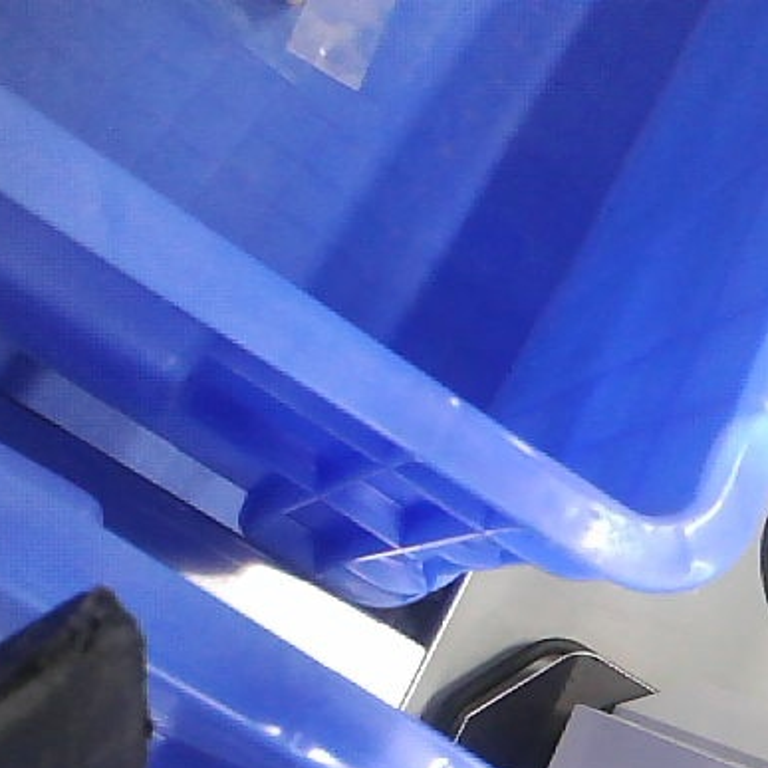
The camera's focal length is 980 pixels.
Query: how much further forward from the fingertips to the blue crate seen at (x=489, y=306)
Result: 280 millimetres
